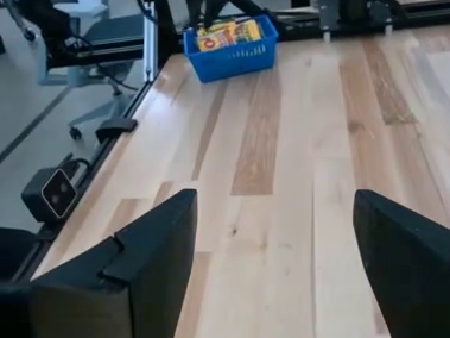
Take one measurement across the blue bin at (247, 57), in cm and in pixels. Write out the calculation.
Real size ≈ 14.0 cm
Edge pixels: (189, 58), (275, 40)
Size in pixels = √((275 - 189)² + (58 - 40)²) = 88 px
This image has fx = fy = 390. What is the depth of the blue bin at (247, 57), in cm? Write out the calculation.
Depth = focal length · real size / size in pixels = 390 · 14.0 / 88 = 62.0 cm
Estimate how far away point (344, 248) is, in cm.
34.4
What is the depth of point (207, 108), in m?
0.582
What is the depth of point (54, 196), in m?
0.415
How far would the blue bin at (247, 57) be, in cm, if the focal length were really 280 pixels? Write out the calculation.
Depth = focal length · real size / size in pixels = 280 · 14.0 / 88 = 44.5 cm
